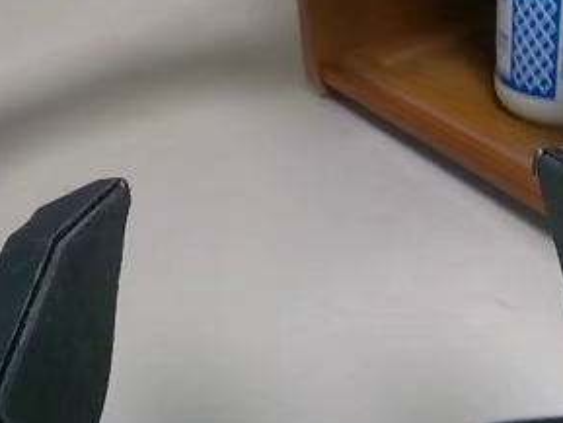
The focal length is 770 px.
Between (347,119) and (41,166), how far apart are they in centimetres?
14.2

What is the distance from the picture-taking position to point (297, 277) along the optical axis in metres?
0.258

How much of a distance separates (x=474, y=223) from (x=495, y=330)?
0.193 ft

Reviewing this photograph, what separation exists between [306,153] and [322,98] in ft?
0.195

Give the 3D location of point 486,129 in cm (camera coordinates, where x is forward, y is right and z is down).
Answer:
(29.0, 7.7, -3.1)

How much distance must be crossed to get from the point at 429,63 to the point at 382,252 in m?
0.123

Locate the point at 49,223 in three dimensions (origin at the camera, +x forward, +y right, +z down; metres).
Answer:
(0.090, -0.027, 0.001)

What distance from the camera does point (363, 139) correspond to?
1.126ft

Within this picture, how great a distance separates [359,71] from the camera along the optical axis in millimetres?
342

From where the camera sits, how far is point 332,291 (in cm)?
25.1

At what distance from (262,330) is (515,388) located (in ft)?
0.240

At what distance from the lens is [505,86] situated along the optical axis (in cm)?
29.3

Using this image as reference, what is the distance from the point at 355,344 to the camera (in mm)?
231

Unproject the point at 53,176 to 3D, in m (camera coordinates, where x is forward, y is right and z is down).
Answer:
(0.326, -0.098, -0.015)

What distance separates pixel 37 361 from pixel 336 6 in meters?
0.302

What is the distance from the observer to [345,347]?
0.229 metres

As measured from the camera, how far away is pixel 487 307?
24.3 cm

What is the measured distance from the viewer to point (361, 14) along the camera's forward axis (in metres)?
0.358
